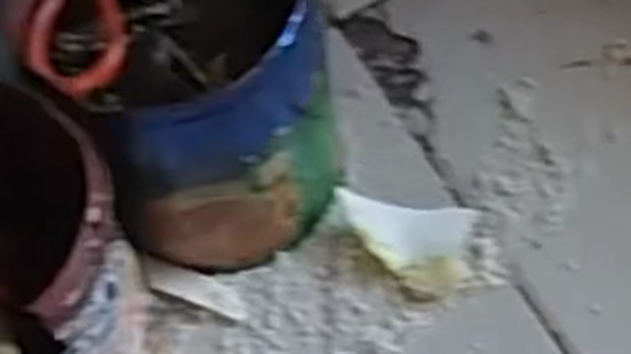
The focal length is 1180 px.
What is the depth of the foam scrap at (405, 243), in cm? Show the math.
Endpoints: (334, 211), (475, 235)
True size: about 8.0 cm
Apparent size = sqrt((475 - 334)^2 + (235 - 211)^2) = 143 px
Depth = focal length * true size / apparent size = 1180 * 8.0 / 143 = 66.0 cm
